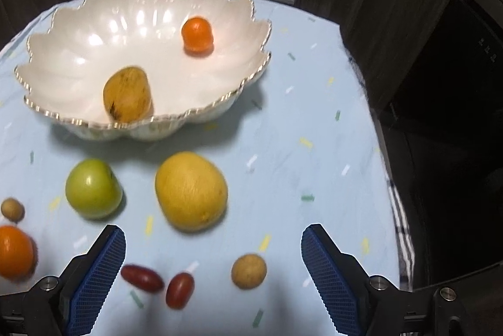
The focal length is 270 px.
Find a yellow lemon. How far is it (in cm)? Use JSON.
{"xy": [191, 191], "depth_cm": 18.3}
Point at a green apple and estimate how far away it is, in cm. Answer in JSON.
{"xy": [94, 189], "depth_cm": 18.9}
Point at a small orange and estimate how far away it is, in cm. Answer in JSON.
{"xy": [196, 35], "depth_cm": 29.9}
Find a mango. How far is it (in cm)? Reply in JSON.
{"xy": [127, 94], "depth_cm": 23.7}
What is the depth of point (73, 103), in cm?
26.8
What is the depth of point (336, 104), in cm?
29.2
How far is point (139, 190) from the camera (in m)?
0.233
